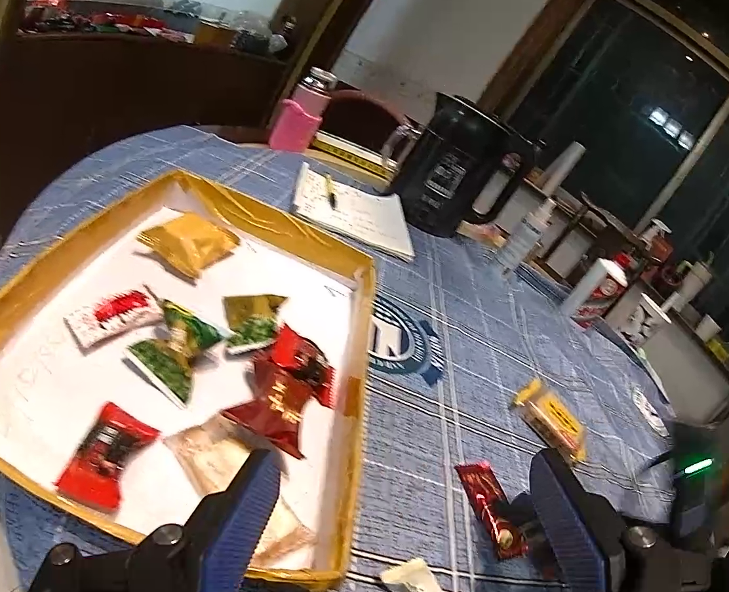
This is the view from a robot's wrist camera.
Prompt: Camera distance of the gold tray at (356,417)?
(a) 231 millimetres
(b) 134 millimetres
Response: a

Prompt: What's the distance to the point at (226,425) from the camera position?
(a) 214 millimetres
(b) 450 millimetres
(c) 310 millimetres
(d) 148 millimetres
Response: a

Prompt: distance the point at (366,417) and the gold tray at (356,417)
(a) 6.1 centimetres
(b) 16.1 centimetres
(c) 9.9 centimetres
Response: a

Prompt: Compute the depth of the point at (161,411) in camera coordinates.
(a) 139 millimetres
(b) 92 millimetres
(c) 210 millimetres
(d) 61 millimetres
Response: c

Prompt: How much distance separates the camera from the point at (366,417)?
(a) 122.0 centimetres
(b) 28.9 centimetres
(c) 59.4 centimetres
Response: b

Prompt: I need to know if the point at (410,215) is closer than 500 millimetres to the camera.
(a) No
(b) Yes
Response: a

